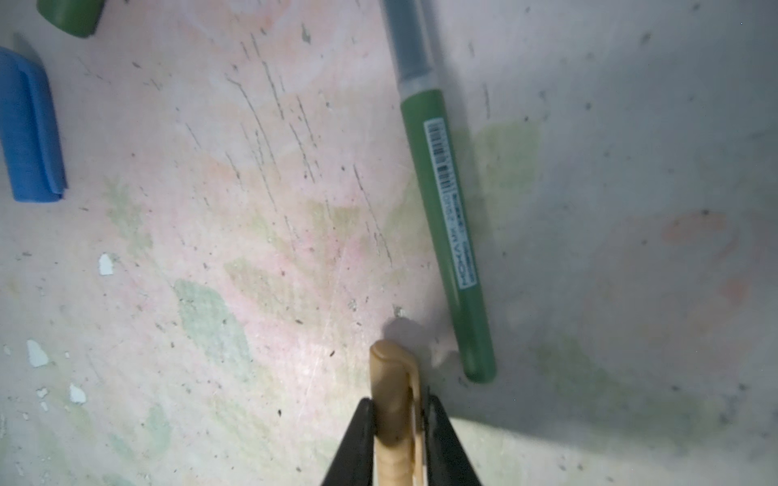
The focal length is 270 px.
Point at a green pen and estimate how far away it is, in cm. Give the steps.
Location: (422, 107)
Edge pixels: (421, 194), (459, 186)
Size in the image = sqrt((459 - 421)**2 + (194 - 186)**2) = 39 px
True size ~ 1.0 cm
Distance from the camera = focal length * true size / size in the image = 270 * 1.0 / 39 = 6.9 cm
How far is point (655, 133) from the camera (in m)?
0.067
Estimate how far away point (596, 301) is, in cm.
7.8
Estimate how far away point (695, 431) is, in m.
0.079
